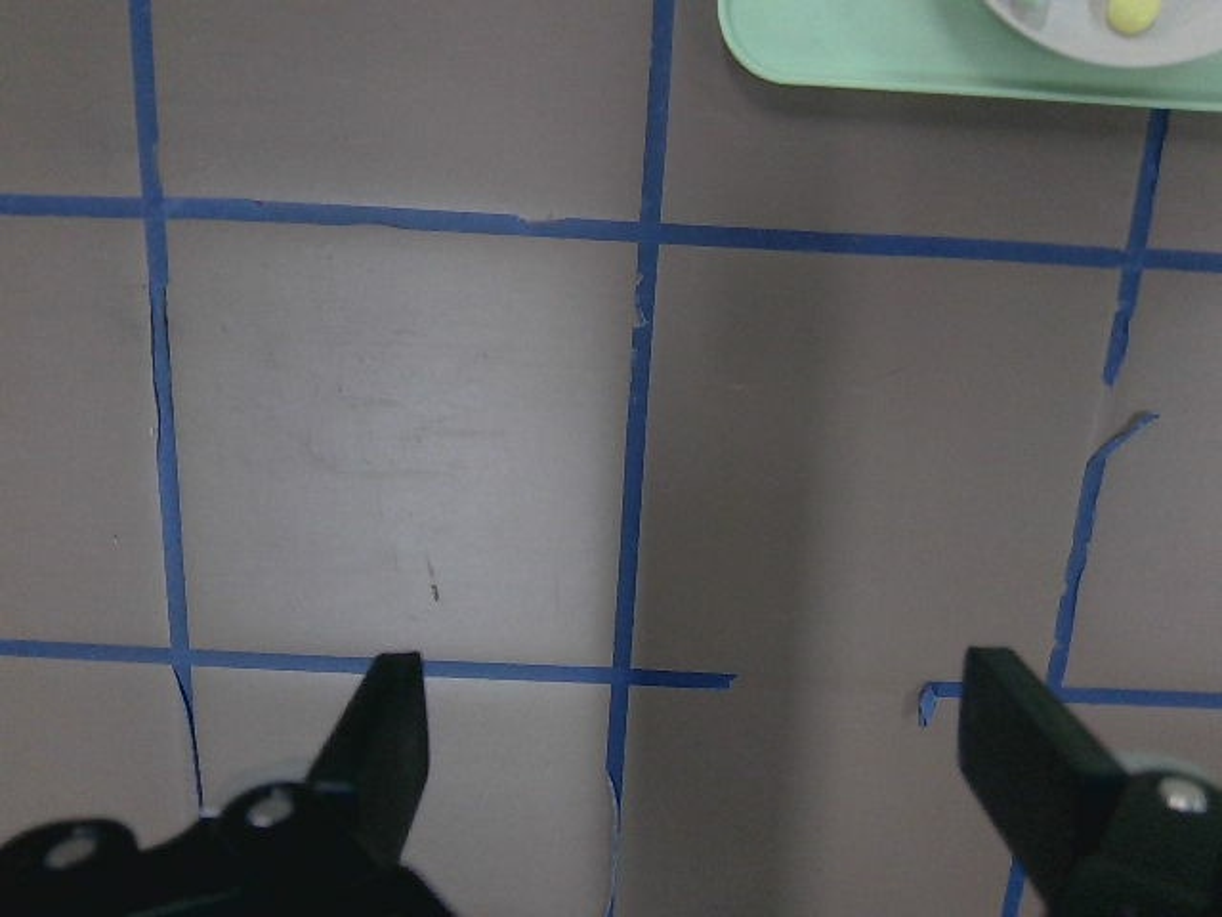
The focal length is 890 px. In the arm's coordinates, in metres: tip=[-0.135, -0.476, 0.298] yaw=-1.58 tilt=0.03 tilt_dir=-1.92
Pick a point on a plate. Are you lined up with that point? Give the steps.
Plate: at (1180, 29)
Spot straight below the gripper: (645, 405)
Offset right in the image ≈ 0.247 m
Offset up in the image ≈ 0.170 m
Image right, in the arm's axes = (cos(yaw), sin(yaw)) = (cos(-1.58), sin(-1.58)) = (-0.009, -1.000)
Image up, in the arm's axes = (-sin(yaw), cos(yaw)) = (1.000, -0.009)
Move = offset right × image right + offset up × image up = 0.247 × (-0.009, -1.000) + 0.170 × (1.000, -0.009) = (0.168, -0.249) m
New position = tip + move = (-0.135, -0.476) + (0.168, -0.249) = (0.033, -0.725) m
Length of the move = √(0.168² + (-0.249)²) = 0.300 m
Lined up (within 0.02 m)? 0.300 ≥ 0.02, so no
